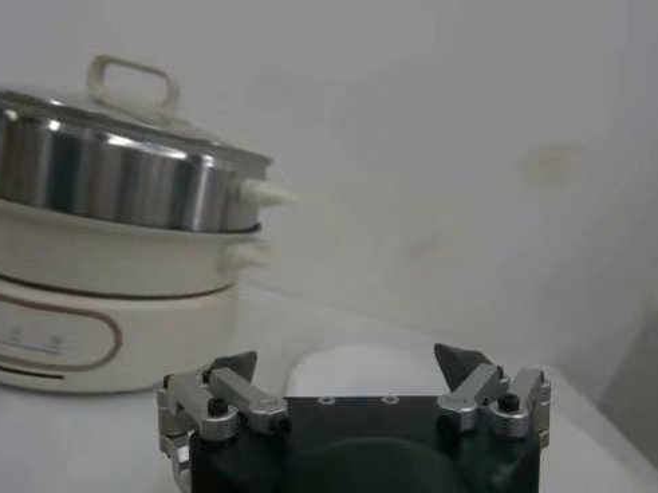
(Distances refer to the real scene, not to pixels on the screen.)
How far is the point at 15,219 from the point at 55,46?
2.032 ft

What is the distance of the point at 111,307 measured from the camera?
1.106 feet

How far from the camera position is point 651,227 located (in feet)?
2.297

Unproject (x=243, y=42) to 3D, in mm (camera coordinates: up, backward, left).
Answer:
(339, -736, 142)

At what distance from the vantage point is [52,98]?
12.29 inches

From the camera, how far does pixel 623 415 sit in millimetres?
744

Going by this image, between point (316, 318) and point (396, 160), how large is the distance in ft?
0.936

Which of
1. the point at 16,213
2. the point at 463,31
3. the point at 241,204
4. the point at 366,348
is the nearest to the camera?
the point at 16,213

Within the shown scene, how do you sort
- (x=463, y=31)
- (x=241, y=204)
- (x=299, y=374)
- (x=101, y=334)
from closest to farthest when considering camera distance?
(x=101, y=334)
(x=241, y=204)
(x=299, y=374)
(x=463, y=31)

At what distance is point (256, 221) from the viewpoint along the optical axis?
1.465ft

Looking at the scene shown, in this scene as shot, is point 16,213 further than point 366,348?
No

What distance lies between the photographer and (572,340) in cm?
73.5

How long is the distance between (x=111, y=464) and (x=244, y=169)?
0.251 meters

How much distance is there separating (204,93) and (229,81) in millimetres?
48

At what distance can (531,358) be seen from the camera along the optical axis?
0.745 metres

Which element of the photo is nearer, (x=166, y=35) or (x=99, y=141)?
(x=99, y=141)

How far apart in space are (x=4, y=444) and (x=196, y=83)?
2.015 feet

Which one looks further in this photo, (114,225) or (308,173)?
(308,173)

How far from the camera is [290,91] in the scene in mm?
735

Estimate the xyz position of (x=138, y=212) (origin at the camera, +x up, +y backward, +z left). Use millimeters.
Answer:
(25, -329, 142)

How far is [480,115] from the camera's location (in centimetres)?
70.1

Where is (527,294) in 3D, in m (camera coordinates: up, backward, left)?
(-0.079, -0.732, -0.330)

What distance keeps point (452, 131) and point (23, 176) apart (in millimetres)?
591
